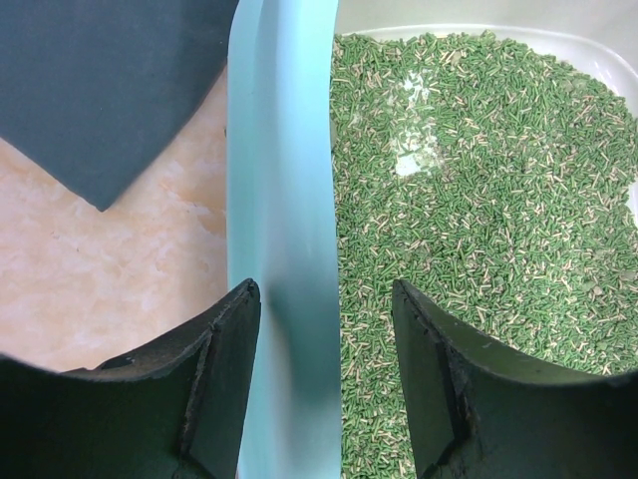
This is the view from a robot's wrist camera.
(1) Determine whether the spot at pixel (326, 48) is positioned farther from the camera than the spot at pixel (158, 316).
Solution: no
(2) what depth is the spot at pixel (345, 235) at
I need it in inches.
Solution: 10.8 in or so.
(3) If I'm looking through this camera, how far away is the spot at pixel (507, 18), in inches?
Solution: I'd say 10.9 in.
(4) Estimate the true distance between the spot at pixel (389, 129) and the spot at pixel (362, 168). I need it in inches.
Solution: It comes to 1.4 in.
(5) So how far away from us is the spot at pixel (579, 212) in this picture, in inches?
Solution: Looks like 11.4 in.
